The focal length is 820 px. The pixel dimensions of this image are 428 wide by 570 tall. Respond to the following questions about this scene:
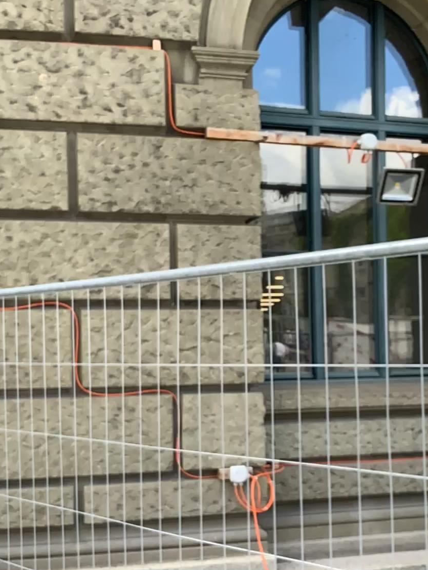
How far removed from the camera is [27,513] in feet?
15.3

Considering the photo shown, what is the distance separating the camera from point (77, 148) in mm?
4872

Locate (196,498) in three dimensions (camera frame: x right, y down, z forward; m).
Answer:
(-0.10, 1.26, 4.80)

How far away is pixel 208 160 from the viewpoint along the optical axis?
498cm

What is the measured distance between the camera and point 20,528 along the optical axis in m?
4.65

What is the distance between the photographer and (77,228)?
15.8ft

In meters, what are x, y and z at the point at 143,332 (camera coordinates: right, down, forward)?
(-0.41, 0.28, 4.75)

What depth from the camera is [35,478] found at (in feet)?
15.4

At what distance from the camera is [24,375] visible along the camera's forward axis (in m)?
4.68

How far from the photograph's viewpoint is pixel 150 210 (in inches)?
193

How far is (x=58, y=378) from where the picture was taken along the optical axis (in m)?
4.69
